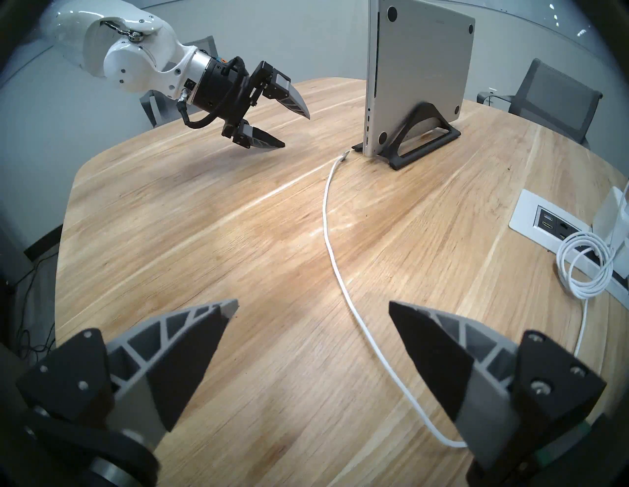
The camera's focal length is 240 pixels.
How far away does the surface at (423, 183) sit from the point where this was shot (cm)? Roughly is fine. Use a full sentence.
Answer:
Along the camera's viewing axis, the surface at (423, 183) is 34 centimeters out.
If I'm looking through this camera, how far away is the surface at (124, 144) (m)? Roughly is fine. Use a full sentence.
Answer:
The z-distance from the camera to the surface at (124, 144) is 0.53 meters.
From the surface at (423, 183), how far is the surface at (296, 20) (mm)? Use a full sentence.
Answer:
The distance from the surface at (423, 183) to the surface at (296, 20) is 2101 millimeters.
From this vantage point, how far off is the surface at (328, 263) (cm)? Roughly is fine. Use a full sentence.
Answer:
From the viewpoint of this photo, the surface at (328, 263) is 24 centimeters away.
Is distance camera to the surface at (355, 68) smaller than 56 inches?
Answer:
No.
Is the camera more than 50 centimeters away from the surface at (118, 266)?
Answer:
No.
